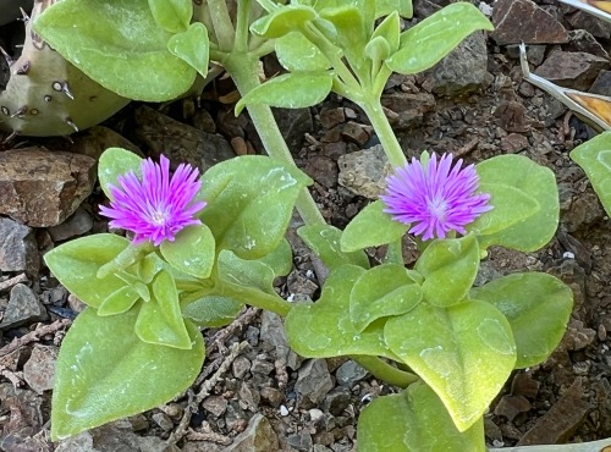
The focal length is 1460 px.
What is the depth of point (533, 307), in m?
0.206
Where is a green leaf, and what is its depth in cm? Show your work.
Position in the image: (115, 373)
Edge pixels: (53, 392), (203, 345)
Span in the image = √((203 − 53)² + (392 − 345)²) = 157 px
Real span ≈ 2.0 cm
Distance = focal length × real span / span in the image = 1460 × 2.0 / 157 = 18.6 cm
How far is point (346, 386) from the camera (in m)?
0.240
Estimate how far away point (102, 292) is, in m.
0.192
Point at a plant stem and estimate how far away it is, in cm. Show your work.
Position in the image: (268, 126)
Edge pixels: (232, 53), (315, 224)
Span in the image = √((315 − 232)² + (224 − 53)²) = 190 px
Real span ≈ 2.8 cm
Distance = focal length × real span / span in the image = 1460 × 2.8 / 190 = 21.5 cm
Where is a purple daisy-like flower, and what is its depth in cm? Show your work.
Position in the image: (435, 197)
Edge pixels: (381, 196), (489, 198)
Span in the image = √((489 − 381)² + (198 − 196)²) = 108 px
Real span ≈ 1.4 cm
Distance = focal length × real span / span in the image = 1460 × 1.4 / 108 = 18.9 cm
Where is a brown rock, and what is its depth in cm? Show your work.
Position in the image: (559, 419)
Edge pixels: (518, 445), (582, 396)
Span in the image = √((582 − 518)² + (445 − 396)²) = 81 px
Real span ≈ 1.3 cm
Distance = focal length × real span / span in the image = 1460 × 1.3 / 81 = 23.4 cm
